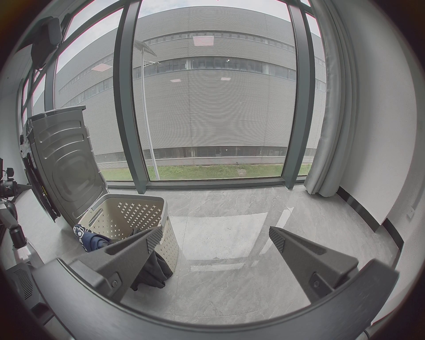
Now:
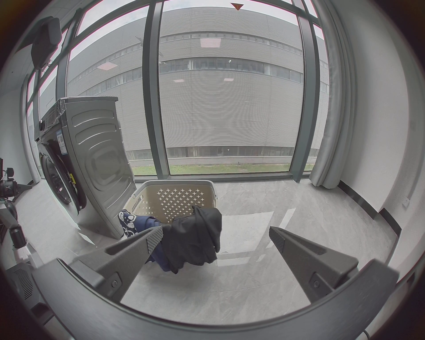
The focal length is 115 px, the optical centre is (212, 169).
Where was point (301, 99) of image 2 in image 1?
[294, 95]
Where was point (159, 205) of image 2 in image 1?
[122, 218]
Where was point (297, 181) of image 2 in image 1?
[290, 188]
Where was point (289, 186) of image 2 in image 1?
[280, 194]
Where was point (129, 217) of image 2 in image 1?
[79, 233]
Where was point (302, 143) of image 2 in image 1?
[295, 145]
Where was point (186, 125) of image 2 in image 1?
[161, 128]
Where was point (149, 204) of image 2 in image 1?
[111, 217]
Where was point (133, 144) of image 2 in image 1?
[112, 149]
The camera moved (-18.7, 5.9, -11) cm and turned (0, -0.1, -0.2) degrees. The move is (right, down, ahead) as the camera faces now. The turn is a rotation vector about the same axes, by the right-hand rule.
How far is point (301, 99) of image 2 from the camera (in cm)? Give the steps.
Same point in image 1: (294, 95)
Lens distortion: too large to triangulate
Estimated depth ≈ 90.5 cm
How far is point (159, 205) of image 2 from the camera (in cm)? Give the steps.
Same point in image 1: (122, 218)
Lens distortion: too large to triangulate
Estimated depth ≈ 62.6 cm
